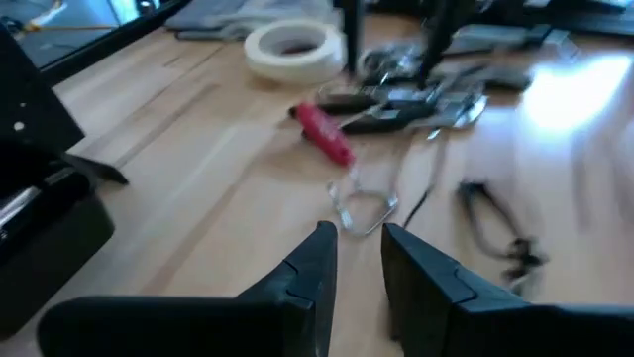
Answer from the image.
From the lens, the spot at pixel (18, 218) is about 0.201 meters away.
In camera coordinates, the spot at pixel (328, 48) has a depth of 0.374 meters.
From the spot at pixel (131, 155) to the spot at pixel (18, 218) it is 0.121 meters.
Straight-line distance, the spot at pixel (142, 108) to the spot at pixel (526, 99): 0.439 meters.
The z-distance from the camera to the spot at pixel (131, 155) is 0.311 meters.
